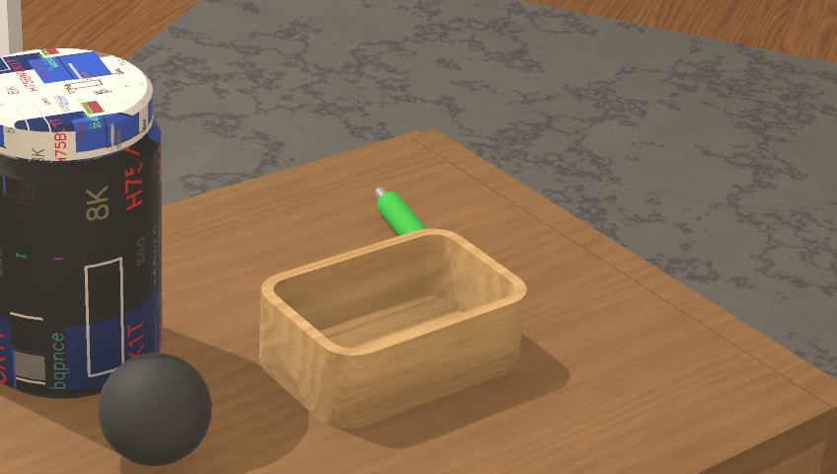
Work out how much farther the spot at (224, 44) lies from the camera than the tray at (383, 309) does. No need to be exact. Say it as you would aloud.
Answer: Thirty-seven inches
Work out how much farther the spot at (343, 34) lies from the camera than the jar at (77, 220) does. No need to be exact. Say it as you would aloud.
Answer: Forty-two inches
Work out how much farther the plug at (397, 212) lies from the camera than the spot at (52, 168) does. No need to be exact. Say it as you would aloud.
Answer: Seven inches
